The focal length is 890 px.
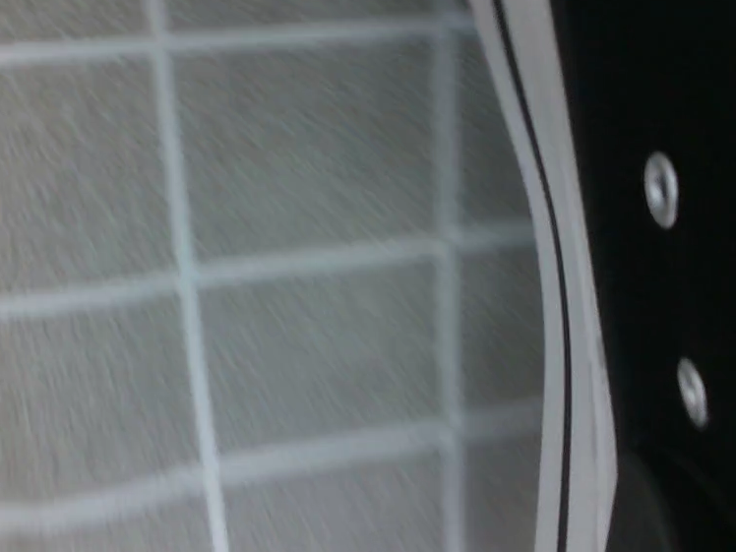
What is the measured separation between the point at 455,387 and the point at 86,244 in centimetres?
7.4

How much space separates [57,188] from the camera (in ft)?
0.47

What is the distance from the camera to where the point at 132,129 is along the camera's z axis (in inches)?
5.62

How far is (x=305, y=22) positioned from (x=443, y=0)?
2.4 centimetres

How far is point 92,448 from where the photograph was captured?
0.16m

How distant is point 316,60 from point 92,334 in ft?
0.20

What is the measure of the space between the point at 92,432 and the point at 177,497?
0.067ft

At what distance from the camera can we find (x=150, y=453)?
0.522 feet

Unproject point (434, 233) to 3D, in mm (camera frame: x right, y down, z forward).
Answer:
(12, -8, 163)

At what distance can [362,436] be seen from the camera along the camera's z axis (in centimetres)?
17.1

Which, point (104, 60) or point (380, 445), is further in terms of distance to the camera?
point (380, 445)

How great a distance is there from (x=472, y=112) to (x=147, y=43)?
2.25 inches

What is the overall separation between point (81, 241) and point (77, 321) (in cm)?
1.4

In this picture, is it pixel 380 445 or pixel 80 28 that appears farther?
pixel 380 445

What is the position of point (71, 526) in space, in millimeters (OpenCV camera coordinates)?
(-54, 45, 159)

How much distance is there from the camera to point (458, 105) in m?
0.16

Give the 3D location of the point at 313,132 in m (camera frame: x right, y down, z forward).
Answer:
(-0.009, -0.024, 0.151)

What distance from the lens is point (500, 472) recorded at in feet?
0.60

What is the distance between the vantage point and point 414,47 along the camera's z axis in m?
0.15

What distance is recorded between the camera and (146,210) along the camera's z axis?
147 millimetres
